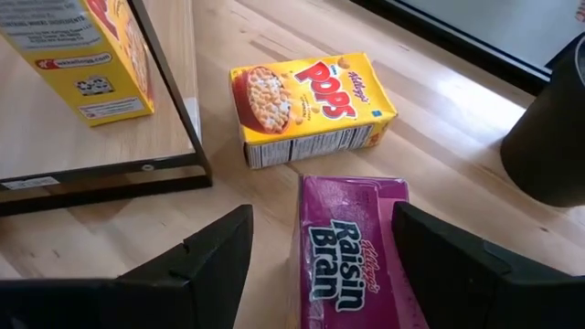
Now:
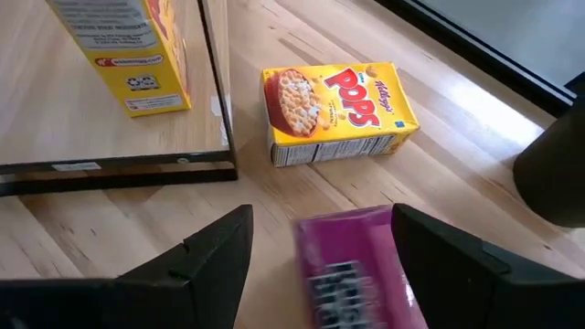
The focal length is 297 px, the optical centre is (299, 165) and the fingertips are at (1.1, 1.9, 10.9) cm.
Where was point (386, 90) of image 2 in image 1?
[360, 81]
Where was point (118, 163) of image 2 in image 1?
[78, 176]
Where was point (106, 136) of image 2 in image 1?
[63, 149]
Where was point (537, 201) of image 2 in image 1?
[530, 183]
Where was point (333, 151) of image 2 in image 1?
[309, 146]
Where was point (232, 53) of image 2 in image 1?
[200, 57]
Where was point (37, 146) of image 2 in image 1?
out of view
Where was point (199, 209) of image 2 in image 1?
[173, 220]
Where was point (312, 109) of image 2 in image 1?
[283, 104]
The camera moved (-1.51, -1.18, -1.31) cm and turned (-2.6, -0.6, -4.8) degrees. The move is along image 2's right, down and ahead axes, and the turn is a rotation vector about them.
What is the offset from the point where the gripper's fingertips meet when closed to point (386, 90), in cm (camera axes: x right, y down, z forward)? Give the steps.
Match in image 1: (360, 81)
Lens distortion: small
Without the rotation = (360, 81) rotated by (2.6, 0.6, 4.8) degrees = (372, 72)
Disparity in y = 72 - 90 = -18 px
Pixels from centre = 72 - 165 = -93 px
Depth = (focal length * move down - pixels from centre * move ahead) / disparity = (297 * (-1.18) - (-93) * (-1.31)) / (-18) = (-350.46 - 121.83) / (-18) = -472.29 / (-18) = 26.2 cm
Right of the camera = (x - centre x) * depth / focal length = (386 - 299) * 26.2 / 297 = 7.7 cm
Down from the camera = (y - centre y) * depth / focal length = (90 - 165) * 26.2 / 297 = -6.6 cm
From the fingertips = (right, down, depth) - fingertips = (7.7, -6.6, 26.2) - (1.1, 1.9, 10.9) = (6.6, -8.5, 15.3) cm
If I closed now, would that point be between the fingertips? no
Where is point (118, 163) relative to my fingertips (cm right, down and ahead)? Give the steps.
Match in image 1: (78, 176)
Lens distortion: small
Without the rotation = (78, 176) rotated by (2.6, 0.6, 4.8) degrees = (83, 144)
Disparity in x = 83 - 118 = -35 px
Pixels from centre = 83 - 299 = -216 px
Depth = (focal length * move right - pixels from centre * move ahead) / disparity = (297 * (-1.51) - (-216) * (-1.31)) / (-35) = (-448.47 - 282.96) / (-35) = -731.43 / (-35) = 20.9 cm
Right of the camera ~ -12.9 cm
Down from the camera ~ -0.2 cm
From the fingertips = (right, down, depth) - fingertips = (-12.9, -0.2, 20.9) - (1.1, 1.9, 10.9) = (-14.0, -2.1, 10.0) cm
If I closed now, would that point be between the fingertips? no
